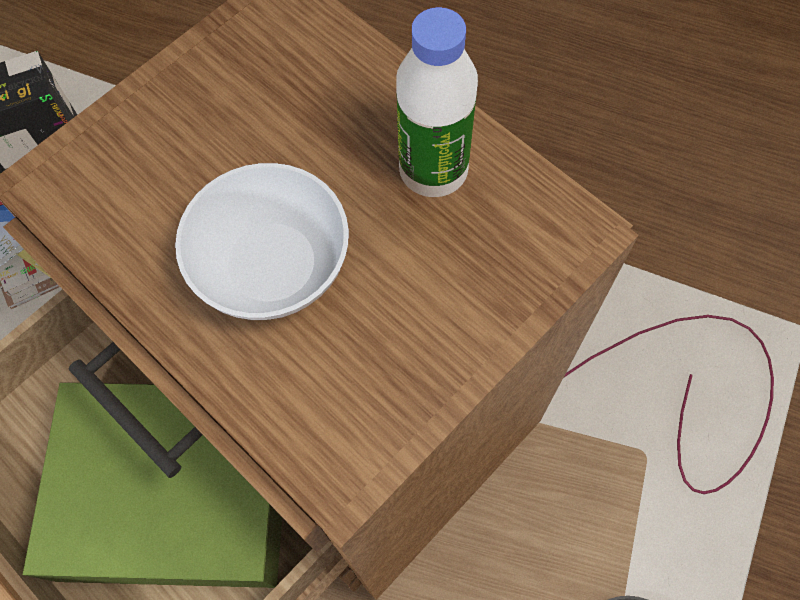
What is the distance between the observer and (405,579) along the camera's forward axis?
3.130 feet

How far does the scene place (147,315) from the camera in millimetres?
556

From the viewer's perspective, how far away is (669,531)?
97.0cm

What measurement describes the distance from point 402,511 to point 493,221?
21.5cm

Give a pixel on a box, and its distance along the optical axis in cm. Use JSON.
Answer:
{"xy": [141, 509], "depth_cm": 62.8}

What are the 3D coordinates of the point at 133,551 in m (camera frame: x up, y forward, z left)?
(-0.184, 0.616, 0.195)

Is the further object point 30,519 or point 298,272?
point 30,519

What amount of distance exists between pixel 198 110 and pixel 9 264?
60.0cm

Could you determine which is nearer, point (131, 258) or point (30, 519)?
point (131, 258)

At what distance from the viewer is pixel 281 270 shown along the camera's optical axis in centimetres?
56.3

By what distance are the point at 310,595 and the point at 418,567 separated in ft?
0.893

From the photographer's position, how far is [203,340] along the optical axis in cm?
54.9

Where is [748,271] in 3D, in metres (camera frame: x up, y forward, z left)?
(0.063, 1.869, -0.773)

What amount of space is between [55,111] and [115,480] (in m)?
0.504

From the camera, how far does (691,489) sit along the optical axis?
98.5 cm

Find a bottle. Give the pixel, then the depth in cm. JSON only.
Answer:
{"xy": [436, 105], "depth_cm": 49.3}

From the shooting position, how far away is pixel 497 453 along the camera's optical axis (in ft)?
2.855

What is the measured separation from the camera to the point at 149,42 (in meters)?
2.147

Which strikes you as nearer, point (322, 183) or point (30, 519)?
point (322, 183)
